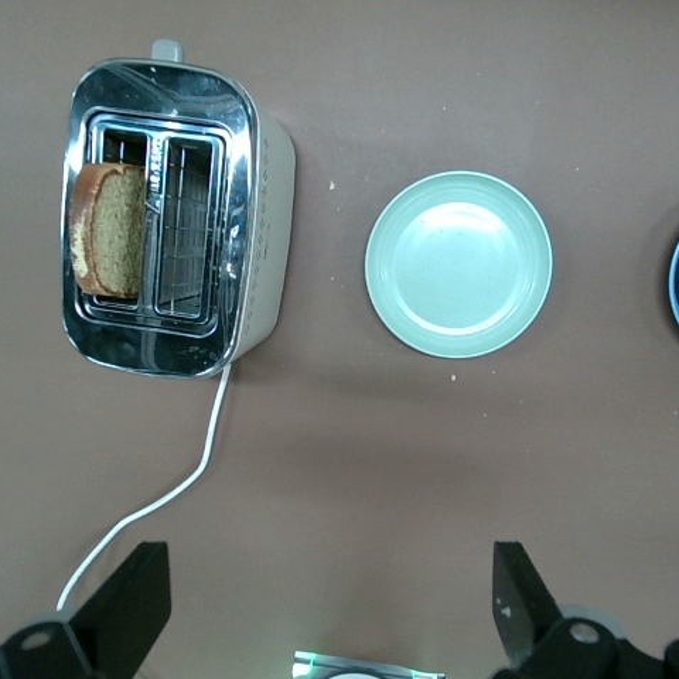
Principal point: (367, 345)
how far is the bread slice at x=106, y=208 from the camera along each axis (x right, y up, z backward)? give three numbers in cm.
-19.7, 10.3, -41.0
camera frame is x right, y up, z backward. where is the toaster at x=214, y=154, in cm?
-11.9, 14.7, -42.1
